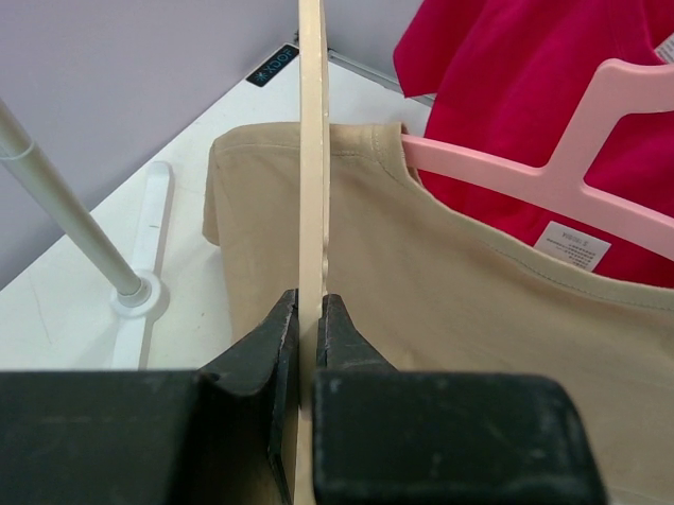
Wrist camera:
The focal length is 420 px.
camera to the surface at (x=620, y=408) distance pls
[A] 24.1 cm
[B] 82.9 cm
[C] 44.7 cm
[A] 24.1 cm
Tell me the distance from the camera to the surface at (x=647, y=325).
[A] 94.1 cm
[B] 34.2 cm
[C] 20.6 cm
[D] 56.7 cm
[C] 20.6 cm
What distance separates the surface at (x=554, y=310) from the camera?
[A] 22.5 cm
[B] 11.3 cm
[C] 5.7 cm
[A] 22.5 cm
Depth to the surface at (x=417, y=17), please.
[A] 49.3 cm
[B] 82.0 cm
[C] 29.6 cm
[A] 49.3 cm
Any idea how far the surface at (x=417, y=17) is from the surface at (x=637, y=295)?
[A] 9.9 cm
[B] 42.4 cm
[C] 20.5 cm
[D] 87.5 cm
[B] 42.4 cm
